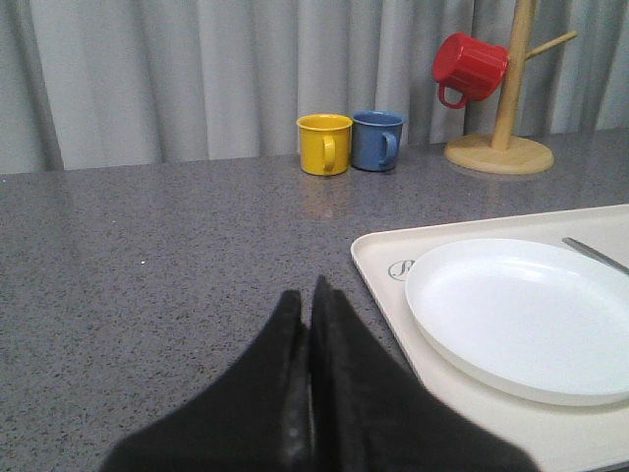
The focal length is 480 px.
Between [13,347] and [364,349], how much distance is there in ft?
1.175

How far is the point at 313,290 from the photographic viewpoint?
1.363ft

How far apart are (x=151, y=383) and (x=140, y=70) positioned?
467 millimetres

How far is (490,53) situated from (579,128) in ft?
1.055

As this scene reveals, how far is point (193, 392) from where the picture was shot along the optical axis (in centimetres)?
31.3

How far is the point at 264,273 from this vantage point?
0.440m

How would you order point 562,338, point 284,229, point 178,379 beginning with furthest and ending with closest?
point 284,229 > point 562,338 > point 178,379

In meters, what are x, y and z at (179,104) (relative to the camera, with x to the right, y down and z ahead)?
(-0.195, -0.157, 0.695)

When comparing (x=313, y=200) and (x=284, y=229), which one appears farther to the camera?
(x=313, y=200)

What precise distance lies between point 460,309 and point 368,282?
76 millimetres

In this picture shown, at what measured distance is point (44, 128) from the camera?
2.224ft

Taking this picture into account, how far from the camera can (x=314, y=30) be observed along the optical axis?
0.676 m

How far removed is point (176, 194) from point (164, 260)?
16.4 centimetres

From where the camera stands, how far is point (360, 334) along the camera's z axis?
95mm

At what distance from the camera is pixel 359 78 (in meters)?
0.732

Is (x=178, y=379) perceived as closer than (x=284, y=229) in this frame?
Yes

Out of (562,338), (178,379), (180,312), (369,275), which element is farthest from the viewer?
(369,275)

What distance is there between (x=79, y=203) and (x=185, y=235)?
6.67 inches

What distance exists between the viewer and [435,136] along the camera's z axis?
0.793 meters

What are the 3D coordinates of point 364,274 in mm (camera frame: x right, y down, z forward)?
(42, 53, 418)

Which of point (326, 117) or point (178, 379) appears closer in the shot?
point (178, 379)

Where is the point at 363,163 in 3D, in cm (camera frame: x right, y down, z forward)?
(6.7, -7.1, 67.8)

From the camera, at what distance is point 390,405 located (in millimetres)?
70
